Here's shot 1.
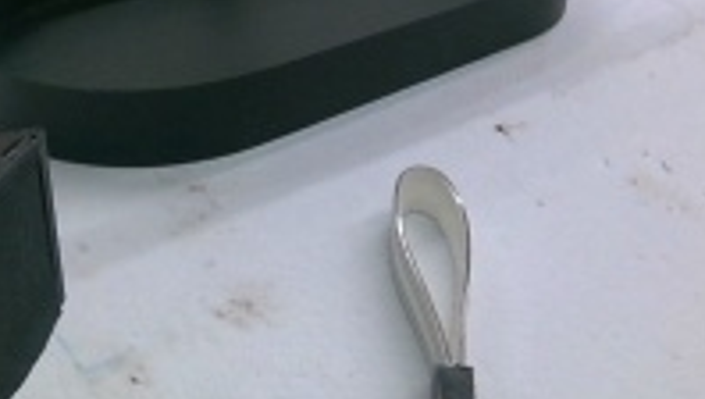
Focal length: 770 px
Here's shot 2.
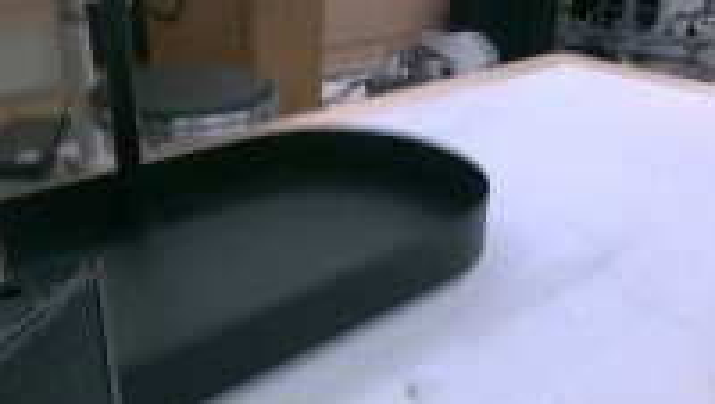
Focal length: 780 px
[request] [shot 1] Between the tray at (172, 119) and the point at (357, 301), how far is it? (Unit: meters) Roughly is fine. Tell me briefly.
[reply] 0.09 m
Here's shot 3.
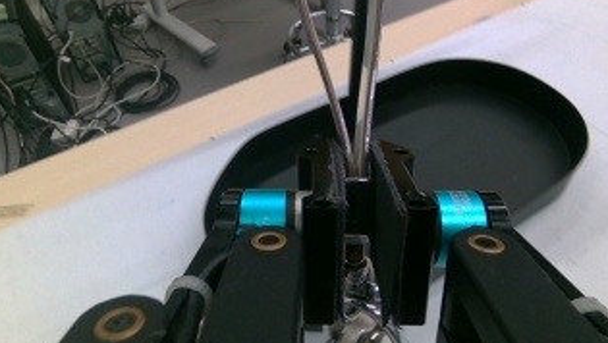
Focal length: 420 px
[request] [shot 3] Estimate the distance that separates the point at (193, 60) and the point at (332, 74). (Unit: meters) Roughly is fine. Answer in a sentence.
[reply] It's about 1.37 m.
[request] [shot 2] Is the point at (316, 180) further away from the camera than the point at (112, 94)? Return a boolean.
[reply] true
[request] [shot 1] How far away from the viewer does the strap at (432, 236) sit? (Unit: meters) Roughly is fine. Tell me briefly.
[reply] Approximately 0.24 m.
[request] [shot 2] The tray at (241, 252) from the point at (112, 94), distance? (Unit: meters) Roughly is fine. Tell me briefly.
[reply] Roughly 0.09 m in a straight line.
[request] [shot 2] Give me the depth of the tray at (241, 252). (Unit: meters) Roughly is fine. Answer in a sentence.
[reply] I'd say 0.38 m.
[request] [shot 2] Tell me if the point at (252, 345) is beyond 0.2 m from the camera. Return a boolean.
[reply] true
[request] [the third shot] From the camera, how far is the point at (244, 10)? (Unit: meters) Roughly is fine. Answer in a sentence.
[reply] It's roughly 1.98 m from the lens.
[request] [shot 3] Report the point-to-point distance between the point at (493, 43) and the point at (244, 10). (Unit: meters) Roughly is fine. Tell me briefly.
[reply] Straight line: 1.74 m.
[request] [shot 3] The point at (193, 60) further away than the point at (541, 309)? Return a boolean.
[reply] true
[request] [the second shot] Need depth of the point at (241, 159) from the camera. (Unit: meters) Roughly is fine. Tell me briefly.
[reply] Roughly 0.43 m from the viewpoint.
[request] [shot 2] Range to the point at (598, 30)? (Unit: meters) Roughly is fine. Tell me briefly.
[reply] Close to 3.84 m.
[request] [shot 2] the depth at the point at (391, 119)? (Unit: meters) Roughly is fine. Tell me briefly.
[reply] 0.62 m from the camera.
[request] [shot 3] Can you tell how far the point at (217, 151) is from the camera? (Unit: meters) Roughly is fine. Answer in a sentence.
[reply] It's about 0.35 m away.
